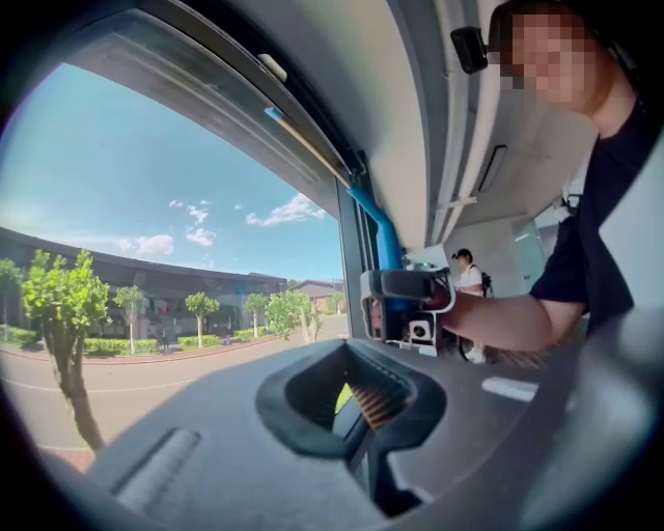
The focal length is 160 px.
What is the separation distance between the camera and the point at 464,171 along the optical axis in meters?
0.93

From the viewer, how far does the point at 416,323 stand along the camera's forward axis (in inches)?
7.14

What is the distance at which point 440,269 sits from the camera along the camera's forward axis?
184 mm

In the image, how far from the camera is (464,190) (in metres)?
1.08

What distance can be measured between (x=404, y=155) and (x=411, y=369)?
0.79 m

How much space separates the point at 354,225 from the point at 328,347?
0.44 metres

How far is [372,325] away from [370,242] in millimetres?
324

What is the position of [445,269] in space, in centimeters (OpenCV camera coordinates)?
(14.2, 0.9, 18.1)

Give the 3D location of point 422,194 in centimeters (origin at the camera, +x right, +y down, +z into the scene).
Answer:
(54.0, -43.0, 87.0)

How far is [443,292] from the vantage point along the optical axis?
0.596 ft

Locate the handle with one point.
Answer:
(386, 234)

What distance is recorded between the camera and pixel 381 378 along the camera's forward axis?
68 mm

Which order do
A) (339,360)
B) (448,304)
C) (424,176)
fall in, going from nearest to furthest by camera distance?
1. (339,360)
2. (448,304)
3. (424,176)

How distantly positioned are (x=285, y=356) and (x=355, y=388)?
0.198 ft

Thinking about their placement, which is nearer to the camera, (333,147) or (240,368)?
(240,368)

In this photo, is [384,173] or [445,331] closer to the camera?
[445,331]

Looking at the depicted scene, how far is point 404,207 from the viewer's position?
3.397ft

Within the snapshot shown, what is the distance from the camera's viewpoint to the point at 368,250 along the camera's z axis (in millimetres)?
467
